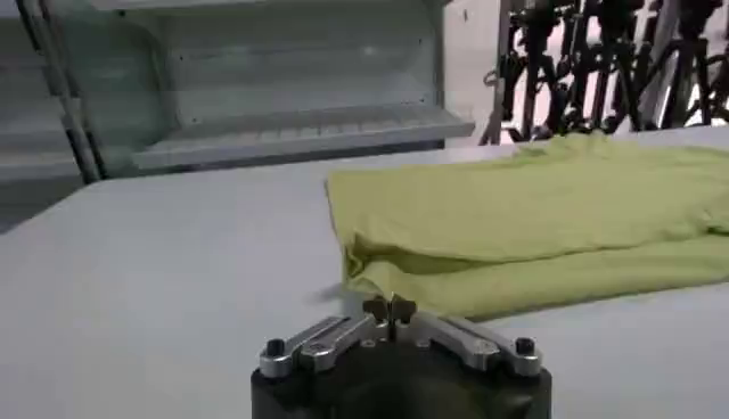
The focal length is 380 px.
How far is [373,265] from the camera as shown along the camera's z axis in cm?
27.3

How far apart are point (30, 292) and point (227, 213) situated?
172 mm

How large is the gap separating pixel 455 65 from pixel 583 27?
15.80 inches

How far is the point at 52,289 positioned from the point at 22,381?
0.340 feet

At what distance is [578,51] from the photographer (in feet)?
3.670

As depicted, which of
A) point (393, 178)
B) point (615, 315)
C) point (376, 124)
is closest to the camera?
point (615, 315)

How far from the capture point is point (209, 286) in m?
0.281

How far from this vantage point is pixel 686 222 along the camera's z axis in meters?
0.324

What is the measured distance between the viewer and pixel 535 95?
113.3cm

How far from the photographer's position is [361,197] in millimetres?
416

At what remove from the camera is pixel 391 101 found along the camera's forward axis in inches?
53.05

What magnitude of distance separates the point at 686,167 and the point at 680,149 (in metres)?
0.084

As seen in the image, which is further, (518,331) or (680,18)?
(680,18)

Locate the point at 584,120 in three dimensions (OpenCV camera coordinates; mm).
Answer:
(713, -306, 1214)

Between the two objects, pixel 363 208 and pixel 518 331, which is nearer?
pixel 518 331

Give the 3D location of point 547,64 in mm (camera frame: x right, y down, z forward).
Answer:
(540, -445, 1110)

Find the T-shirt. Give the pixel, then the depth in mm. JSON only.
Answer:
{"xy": [535, 215], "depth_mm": 355}

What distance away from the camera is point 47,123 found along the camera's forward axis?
1222mm
